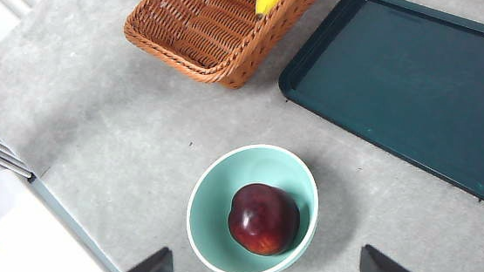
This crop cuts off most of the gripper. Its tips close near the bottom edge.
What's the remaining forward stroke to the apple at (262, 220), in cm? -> 18.2 cm
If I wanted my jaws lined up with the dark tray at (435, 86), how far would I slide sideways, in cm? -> right 16.6 cm
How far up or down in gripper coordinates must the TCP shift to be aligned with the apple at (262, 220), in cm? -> down 8.8 cm
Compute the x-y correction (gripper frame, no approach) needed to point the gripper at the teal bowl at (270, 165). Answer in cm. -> right 0.5 cm, down 6.2 cm
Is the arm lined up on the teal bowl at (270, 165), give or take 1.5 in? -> no
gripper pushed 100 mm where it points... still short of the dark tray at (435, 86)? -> yes
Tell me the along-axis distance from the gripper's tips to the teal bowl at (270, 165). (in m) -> 0.239 m
